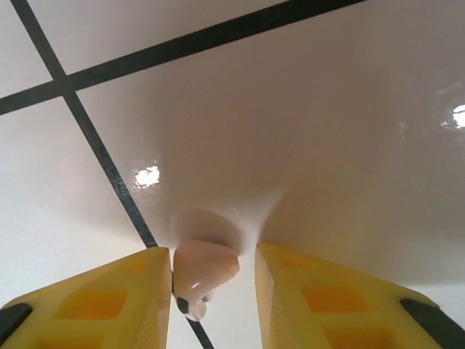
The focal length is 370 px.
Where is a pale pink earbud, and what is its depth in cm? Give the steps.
Position in the image: (205, 264)
Edges: (176, 299), (219, 245)
Span in the image = sqrt((219 - 176)^2 + (299 - 245)^2) = 69 px
True span: about 1.8 cm
Depth = focal length * true span / span in the image = 370 * 1.8 / 69 = 9.7 cm
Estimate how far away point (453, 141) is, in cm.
6.9
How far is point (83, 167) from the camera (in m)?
0.095
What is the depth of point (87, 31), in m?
0.076
